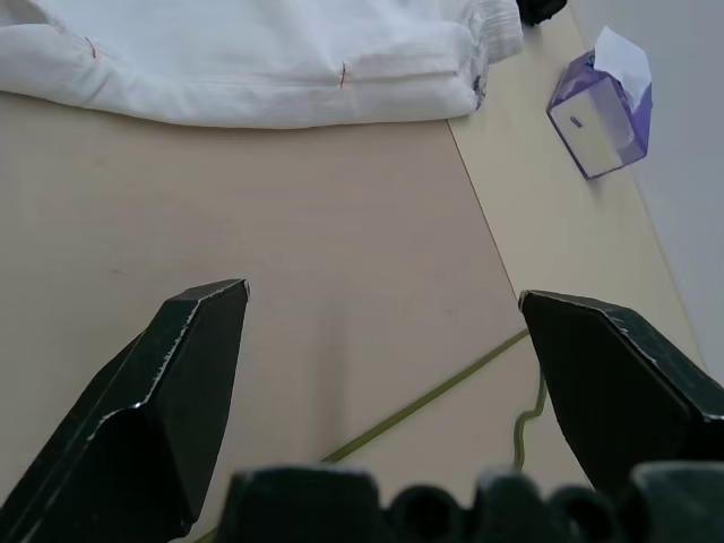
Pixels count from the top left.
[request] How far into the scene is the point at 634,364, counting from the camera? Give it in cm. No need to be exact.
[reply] 6 centimeters
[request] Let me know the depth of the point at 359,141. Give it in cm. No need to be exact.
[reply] 25 centimeters
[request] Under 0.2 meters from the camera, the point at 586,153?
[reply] No
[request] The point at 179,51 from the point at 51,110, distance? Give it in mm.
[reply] 56 millimeters
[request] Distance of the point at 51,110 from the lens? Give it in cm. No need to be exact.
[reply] 15 centimeters
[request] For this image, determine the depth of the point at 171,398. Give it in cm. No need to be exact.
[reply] 6 centimeters
